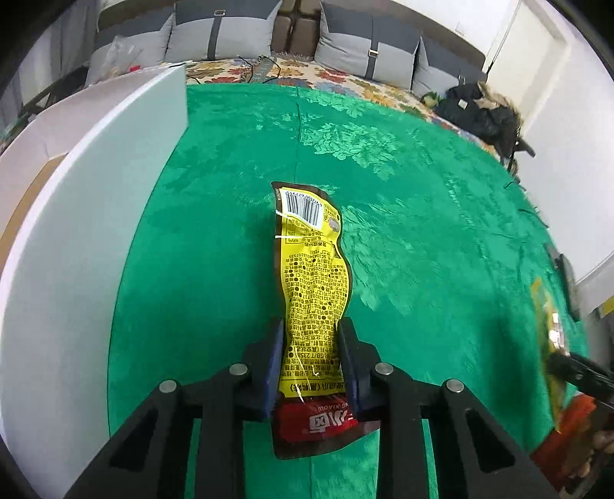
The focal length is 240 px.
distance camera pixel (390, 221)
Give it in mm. 236
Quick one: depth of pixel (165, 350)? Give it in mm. 130
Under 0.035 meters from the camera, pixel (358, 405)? no
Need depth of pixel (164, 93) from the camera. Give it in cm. 16.2
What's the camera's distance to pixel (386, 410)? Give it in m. 0.061
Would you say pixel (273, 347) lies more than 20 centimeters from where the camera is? no
